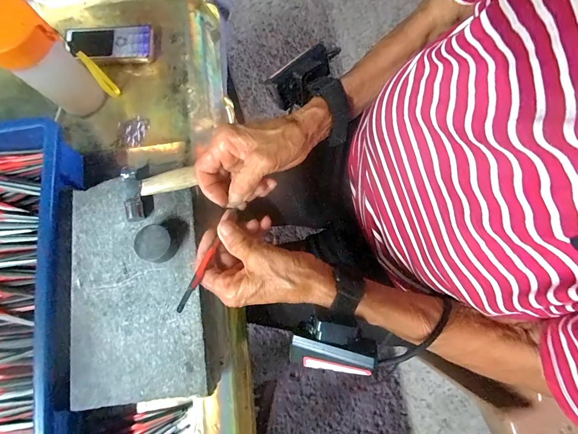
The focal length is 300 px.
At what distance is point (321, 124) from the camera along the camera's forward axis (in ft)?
0.934

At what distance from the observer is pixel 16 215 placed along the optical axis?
33.8 cm

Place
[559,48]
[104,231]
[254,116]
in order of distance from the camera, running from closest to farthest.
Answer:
[559,48]
[104,231]
[254,116]

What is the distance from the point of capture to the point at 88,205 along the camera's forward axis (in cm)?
33.8

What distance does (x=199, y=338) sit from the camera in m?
0.304

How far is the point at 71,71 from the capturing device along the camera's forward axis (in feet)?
1.238

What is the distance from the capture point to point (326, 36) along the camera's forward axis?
3.612 feet

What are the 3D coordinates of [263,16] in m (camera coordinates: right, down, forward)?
(-0.095, -0.741, 1.115)

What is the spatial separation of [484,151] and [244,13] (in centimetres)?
118.8

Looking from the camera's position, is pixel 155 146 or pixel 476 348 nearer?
pixel 476 348

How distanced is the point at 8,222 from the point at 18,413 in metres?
0.198

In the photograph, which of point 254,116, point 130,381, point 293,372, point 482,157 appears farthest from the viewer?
point 254,116

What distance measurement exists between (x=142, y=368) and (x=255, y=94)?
959 millimetres

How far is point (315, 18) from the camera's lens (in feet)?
3.646

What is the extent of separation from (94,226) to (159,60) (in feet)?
0.883

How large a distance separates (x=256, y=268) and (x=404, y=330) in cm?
13.3

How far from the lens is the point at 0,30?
29.8cm

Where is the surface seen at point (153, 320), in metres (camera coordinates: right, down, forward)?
(-0.138, 0.105, 0.308)

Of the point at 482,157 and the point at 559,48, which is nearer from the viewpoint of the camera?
the point at 559,48

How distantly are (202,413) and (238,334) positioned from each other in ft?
0.296

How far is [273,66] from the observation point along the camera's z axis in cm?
109.0

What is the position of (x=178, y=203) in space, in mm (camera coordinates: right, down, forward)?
(-124, -15, 339)
